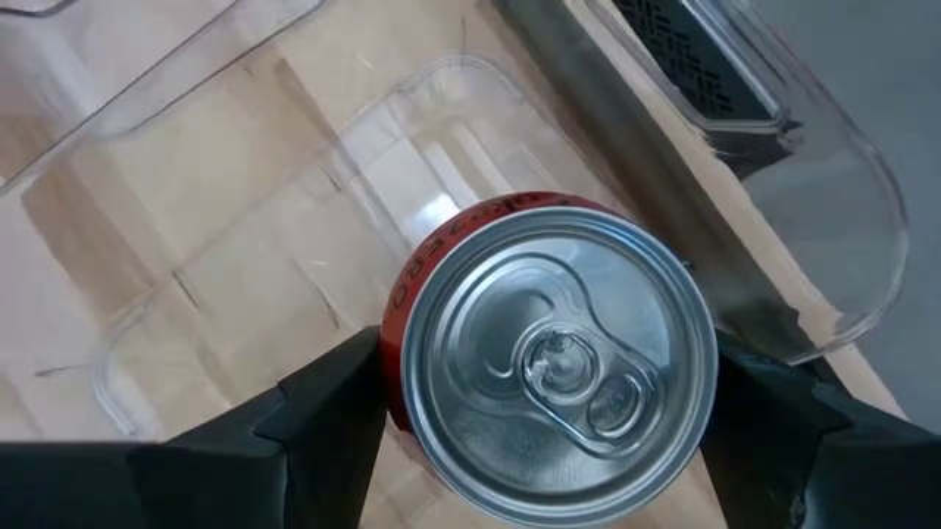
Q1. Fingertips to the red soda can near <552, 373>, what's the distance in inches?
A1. 1 inch

